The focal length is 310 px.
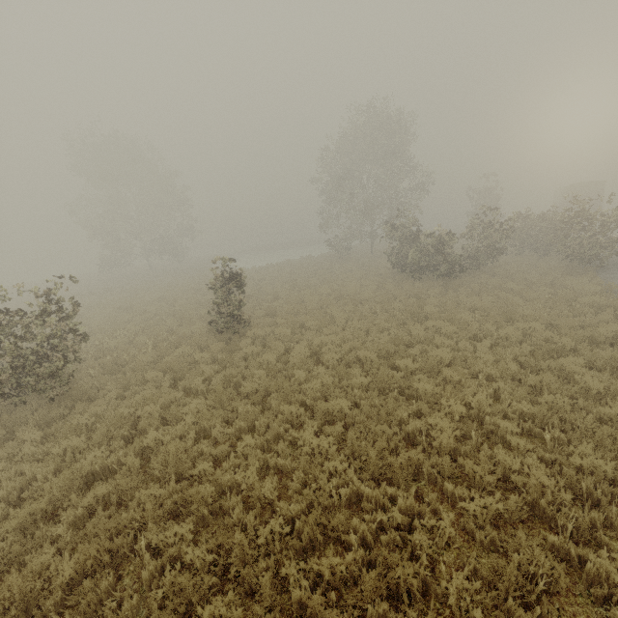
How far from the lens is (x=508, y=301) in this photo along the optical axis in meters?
13.2

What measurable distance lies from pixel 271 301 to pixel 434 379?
1198cm

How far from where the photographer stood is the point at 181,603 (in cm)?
409

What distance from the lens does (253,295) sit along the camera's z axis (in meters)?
21.0

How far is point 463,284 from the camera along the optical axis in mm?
18281

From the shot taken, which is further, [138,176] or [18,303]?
[138,176]

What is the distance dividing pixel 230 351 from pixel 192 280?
22.4 meters

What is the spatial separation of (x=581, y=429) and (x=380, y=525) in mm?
4309

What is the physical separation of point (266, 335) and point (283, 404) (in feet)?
19.2

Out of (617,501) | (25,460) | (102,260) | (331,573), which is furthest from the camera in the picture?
(102,260)

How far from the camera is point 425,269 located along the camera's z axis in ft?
68.5

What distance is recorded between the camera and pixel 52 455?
23.0ft

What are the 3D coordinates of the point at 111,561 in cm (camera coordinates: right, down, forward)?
(-297, 380, 465)

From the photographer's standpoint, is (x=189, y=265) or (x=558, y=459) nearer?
(x=558, y=459)

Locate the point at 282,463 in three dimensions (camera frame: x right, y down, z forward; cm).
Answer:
(-54, 312, 626)

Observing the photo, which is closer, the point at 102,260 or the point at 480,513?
the point at 480,513

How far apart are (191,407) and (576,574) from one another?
26.0ft

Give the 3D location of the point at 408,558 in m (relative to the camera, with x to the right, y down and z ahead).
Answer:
(1.40, 3.51, 4.34)

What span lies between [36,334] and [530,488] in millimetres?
12569

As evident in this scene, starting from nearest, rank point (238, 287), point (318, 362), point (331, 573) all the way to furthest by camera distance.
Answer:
point (331, 573), point (318, 362), point (238, 287)

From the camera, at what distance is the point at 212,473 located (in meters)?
5.82

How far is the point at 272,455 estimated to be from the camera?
21.5 ft

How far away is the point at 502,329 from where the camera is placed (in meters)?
10.6
